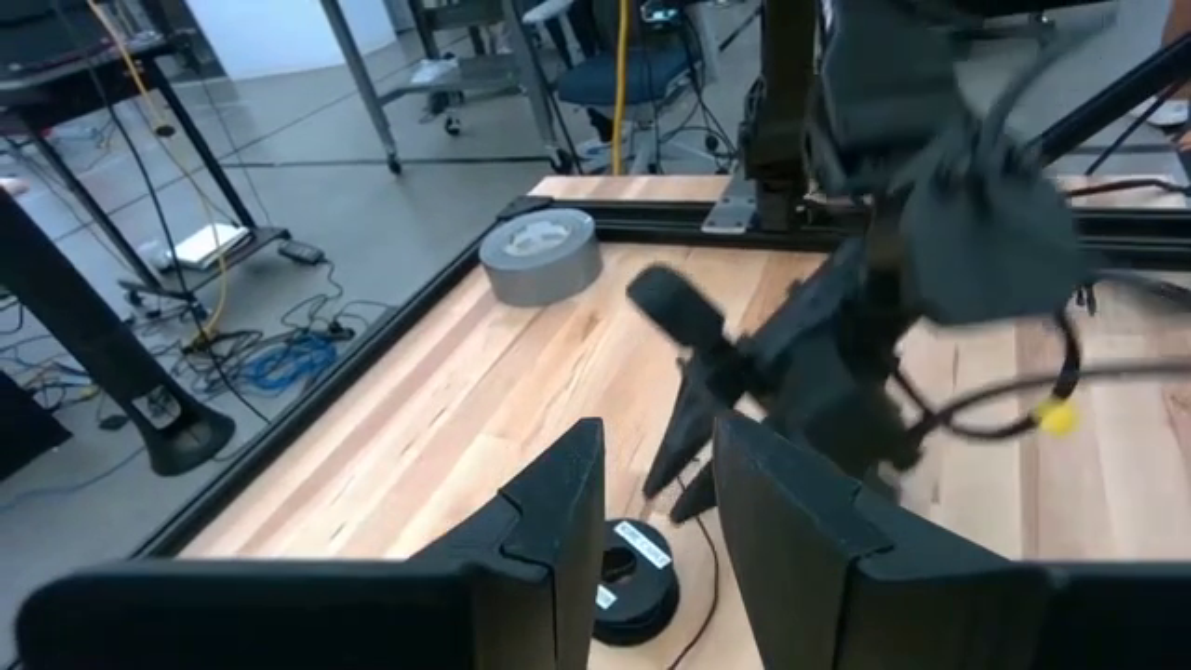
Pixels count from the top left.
> Depth relative to the camera, the black spool vs the tape roll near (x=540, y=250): closer or farther?
a) closer
b) farther
a
> To place the black spool at the tape roll, would a person move it down or up in the picture?
a) down
b) up
b
> Is the tape roll wider than what fits between fingers that open to 12 inches?
a) Yes
b) No
b
